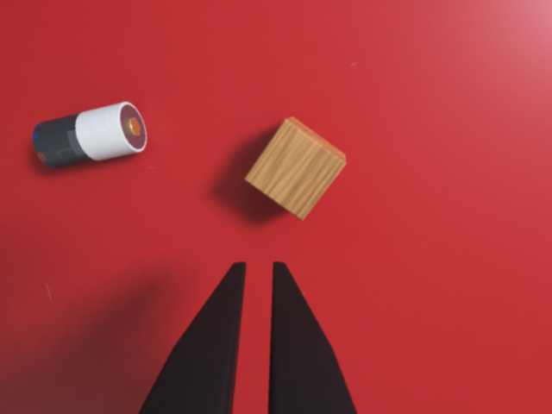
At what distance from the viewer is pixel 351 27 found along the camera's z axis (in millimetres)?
191

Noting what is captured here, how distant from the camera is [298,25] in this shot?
0.195 meters

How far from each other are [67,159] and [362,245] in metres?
0.163

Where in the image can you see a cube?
(296, 167)

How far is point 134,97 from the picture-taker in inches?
8.49

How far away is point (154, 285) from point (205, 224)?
5.3cm

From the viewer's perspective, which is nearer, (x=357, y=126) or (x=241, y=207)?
(x=357, y=126)

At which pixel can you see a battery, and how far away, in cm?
(90, 136), 19.8 cm

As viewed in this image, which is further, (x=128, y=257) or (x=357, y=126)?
(x=128, y=257)

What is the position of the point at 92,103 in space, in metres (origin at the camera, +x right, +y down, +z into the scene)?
(-0.102, -0.057, 0.220)

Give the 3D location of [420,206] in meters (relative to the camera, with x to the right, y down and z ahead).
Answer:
(0.076, 0.000, 0.208)

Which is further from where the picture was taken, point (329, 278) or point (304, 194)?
point (329, 278)

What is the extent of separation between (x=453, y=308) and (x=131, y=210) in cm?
19.1

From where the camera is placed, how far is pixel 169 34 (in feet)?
0.672

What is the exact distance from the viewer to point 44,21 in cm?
21.2

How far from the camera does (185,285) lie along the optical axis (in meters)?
0.241

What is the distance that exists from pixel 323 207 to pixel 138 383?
173 millimetres

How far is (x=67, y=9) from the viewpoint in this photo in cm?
20.9

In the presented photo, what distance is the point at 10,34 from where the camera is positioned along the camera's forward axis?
0.712 feet
